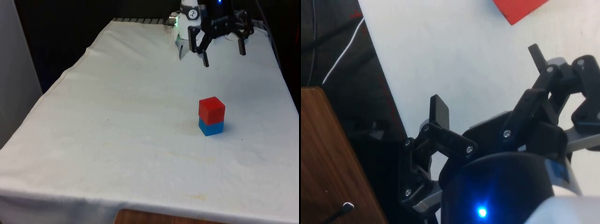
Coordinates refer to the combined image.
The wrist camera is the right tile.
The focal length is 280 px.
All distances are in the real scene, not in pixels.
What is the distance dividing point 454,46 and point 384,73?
151mm

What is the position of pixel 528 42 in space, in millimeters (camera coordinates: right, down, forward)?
(112, -109, 417)

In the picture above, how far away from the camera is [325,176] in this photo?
2.772ft

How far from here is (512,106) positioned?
488 millimetres

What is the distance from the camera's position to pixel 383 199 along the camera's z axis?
0.850 metres

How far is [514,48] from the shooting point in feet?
1.406

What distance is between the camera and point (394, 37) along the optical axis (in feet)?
1.556

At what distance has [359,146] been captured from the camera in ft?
2.590

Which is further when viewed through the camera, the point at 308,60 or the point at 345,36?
the point at 308,60

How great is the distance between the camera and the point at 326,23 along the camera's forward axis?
1178mm

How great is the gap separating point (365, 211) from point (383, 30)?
2.058 ft

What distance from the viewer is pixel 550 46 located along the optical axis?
0.412 meters

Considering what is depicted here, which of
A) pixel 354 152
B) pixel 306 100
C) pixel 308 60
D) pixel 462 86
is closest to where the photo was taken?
pixel 462 86

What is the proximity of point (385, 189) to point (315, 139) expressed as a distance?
0.761 feet

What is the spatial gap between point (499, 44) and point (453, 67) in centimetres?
8.7

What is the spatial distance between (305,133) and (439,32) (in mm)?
513

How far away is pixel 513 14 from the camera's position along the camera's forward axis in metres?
0.353

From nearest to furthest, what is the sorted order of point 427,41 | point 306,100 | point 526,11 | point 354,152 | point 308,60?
point 526,11 < point 427,41 < point 306,100 < point 354,152 < point 308,60

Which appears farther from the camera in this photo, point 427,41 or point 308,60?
point 308,60

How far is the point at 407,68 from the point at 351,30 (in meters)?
0.779

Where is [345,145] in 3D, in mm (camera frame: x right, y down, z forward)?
(-272, 72, 735)

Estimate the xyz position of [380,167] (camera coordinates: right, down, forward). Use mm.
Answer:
(-192, 135, 770)

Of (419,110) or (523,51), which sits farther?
(419,110)
